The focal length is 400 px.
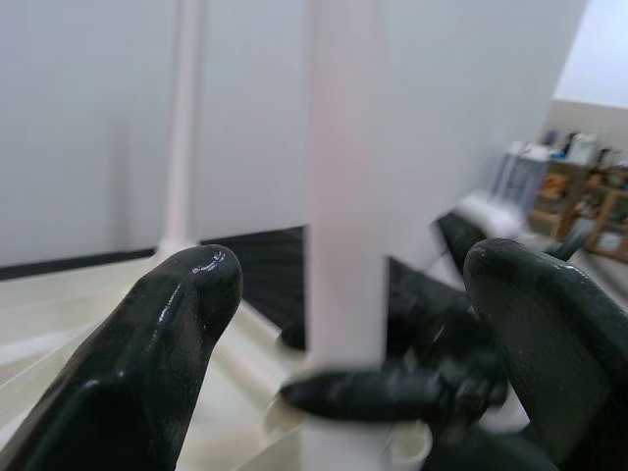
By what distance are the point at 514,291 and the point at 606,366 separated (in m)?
0.024

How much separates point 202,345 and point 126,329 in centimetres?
2.2

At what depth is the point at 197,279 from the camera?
0.077m

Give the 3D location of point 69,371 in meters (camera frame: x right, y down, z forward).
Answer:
(-0.036, 0.020, 0.057)

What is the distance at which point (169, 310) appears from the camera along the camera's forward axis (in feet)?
0.214

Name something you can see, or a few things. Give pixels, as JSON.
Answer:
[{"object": "leg", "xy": [342, 245]}]

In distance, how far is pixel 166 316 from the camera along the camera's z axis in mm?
64

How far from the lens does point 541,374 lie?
0.072 meters

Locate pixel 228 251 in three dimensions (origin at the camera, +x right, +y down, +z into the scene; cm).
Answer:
(-2.2, 0.4, 9.8)

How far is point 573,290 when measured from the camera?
0.224 feet

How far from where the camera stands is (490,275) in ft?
0.301

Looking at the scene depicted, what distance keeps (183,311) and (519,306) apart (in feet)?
0.209

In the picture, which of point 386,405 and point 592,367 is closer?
point 592,367

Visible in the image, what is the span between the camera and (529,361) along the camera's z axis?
0.076 metres

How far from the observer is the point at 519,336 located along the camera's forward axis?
0.078m

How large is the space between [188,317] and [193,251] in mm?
21
